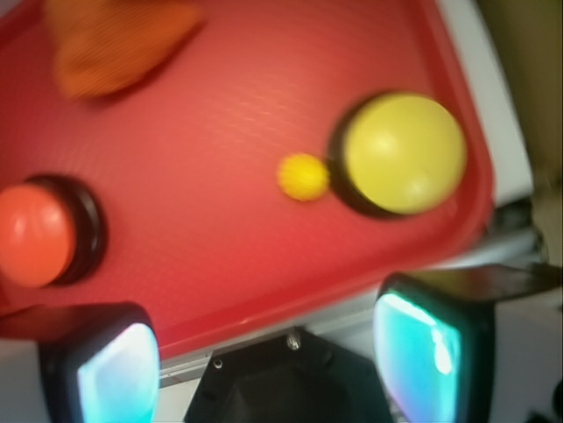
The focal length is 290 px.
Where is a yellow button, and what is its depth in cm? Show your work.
Pixel: (404, 147)
Endpoints: (404, 93), (404, 213)
Size in the image = 213 − 93 = 120 px
Physical size ≈ 7.5 cm
Depth = focal length × physical size ÷ size in the image = 290 × 7.5 ÷ 120 = 18.1 cm
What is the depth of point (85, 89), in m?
0.21
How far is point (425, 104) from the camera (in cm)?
17.6
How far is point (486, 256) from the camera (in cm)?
20.5
